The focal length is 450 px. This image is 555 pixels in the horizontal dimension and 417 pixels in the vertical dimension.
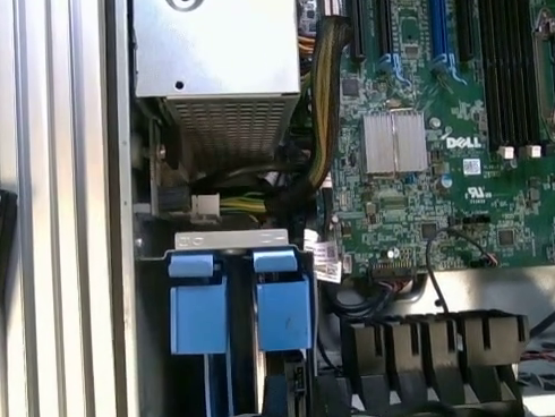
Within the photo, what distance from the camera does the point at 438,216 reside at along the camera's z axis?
32.1 centimetres

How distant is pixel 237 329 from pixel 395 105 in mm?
208

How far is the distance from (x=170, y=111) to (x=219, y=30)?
3.7 centimetres

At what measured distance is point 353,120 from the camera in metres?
0.320

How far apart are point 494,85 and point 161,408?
1.004 ft

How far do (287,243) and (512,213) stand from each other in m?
0.226

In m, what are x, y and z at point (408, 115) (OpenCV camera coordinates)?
(0.091, -0.065, 0.315)

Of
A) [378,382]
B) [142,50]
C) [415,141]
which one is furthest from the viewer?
[415,141]

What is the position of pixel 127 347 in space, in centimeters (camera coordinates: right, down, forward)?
(-5.2, 4.8, 15.2)

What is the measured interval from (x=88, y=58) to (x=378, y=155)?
0.225m

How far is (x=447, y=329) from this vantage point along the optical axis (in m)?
0.242

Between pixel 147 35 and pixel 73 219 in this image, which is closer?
pixel 147 35

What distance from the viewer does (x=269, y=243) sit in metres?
0.174

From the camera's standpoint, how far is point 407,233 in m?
0.318

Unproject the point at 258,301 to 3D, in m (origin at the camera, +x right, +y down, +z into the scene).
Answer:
(-0.007, 0.036, 0.171)

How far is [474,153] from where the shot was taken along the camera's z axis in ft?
1.073

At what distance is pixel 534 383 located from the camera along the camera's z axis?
0.253 m

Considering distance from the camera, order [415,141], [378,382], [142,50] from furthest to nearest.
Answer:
[415,141] > [378,382] > [142,50]

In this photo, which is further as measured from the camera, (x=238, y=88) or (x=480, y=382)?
(x=480, y=382)

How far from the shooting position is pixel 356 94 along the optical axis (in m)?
0.321

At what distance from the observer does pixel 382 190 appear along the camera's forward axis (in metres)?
0.318

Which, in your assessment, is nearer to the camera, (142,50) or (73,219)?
(142,50)

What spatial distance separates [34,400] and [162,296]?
0.207 m
